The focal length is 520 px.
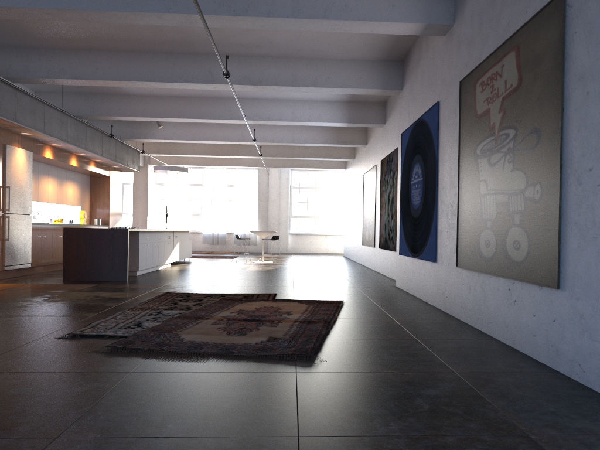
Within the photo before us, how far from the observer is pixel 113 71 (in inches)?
347

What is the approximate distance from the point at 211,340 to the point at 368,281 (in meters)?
6.10

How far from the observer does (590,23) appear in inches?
132

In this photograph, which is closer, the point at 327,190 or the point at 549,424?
the point at 549,424

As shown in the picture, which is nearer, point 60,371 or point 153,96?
point 60,371

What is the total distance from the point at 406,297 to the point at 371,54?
4.14 m

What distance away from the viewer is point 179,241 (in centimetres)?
1423

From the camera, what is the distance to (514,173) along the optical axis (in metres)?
4.42

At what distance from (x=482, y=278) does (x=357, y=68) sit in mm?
5226

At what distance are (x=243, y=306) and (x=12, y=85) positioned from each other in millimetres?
5718

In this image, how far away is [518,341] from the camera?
4.32m

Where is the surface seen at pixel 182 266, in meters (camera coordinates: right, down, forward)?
(-3.59, 0.79, 13.34)

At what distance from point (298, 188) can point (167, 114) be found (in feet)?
39.7

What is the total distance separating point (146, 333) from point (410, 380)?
2.42m

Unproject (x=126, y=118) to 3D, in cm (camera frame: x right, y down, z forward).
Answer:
(-443, -268, 1177)

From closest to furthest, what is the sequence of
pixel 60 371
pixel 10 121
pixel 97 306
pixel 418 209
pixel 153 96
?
pixel 60 371, pixel 97 306, pixel 418 209, pixel 10 121, pixel 153 96

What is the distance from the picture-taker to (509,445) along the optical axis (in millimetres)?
2362

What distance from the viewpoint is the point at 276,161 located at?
20.5m

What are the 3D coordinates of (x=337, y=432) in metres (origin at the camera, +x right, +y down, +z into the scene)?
(0.07, 0.94, 2.48)

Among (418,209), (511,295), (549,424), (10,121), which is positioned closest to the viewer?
(549,424)

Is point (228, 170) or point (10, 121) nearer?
point (10, 121)

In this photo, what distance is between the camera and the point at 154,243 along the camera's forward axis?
38.5 ft

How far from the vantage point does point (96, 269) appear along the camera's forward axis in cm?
938
